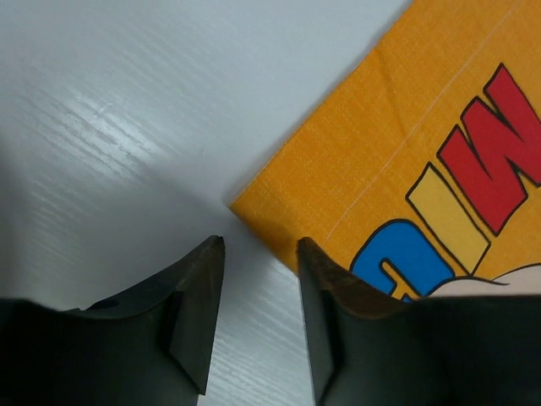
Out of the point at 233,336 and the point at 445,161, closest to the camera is the point at 233,336.
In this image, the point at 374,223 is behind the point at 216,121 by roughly 28 mm.
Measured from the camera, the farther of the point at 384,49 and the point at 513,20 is the point at 513,20.
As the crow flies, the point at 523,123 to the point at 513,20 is 62 mm.
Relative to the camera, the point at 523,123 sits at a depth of 205 mm.
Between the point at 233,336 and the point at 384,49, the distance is 162 mm.
